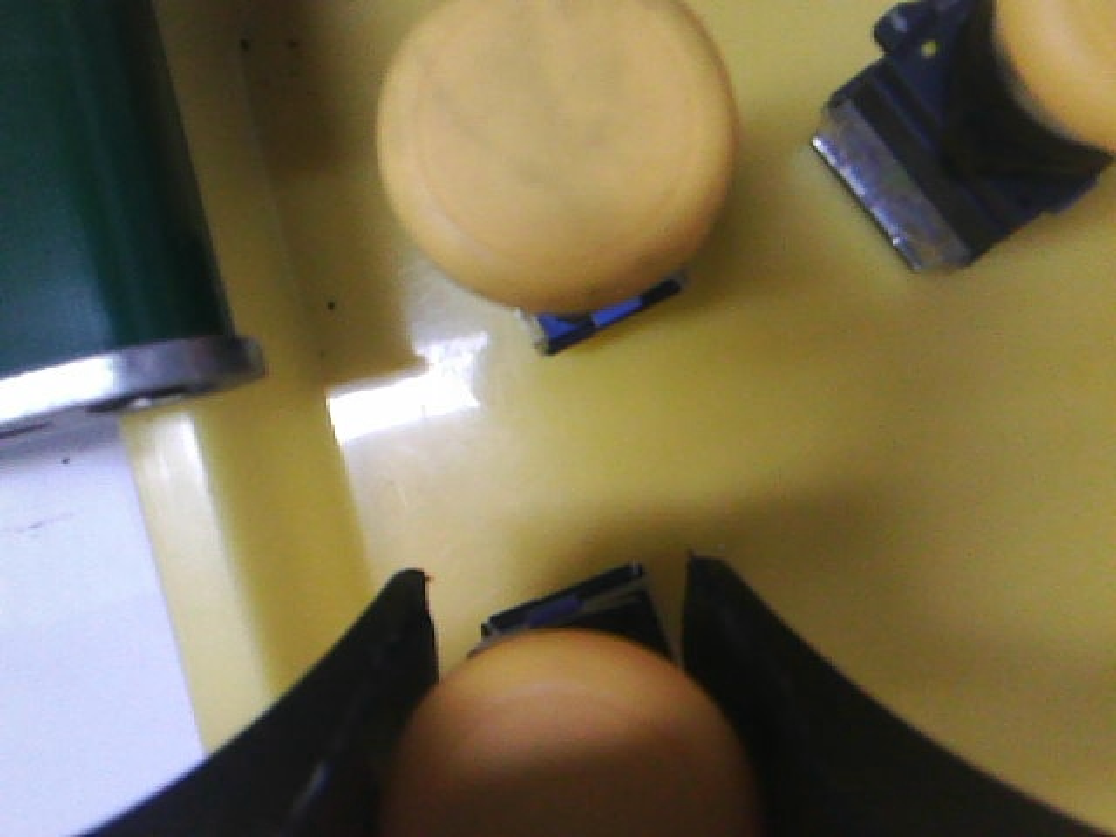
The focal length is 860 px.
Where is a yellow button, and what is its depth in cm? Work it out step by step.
Position in the image: (555, 135)
Opposite edges: (379, 156), (733, 156)
Apparent span = 733 − 379 = 354 px
Real span ≈ 3.9 cm
Distance = focal length × real span / apparent span = 860 × 3.9 / 354 = 9.5 cm
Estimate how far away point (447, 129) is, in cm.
9.3
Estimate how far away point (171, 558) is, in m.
0.142
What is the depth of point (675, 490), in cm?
16.7
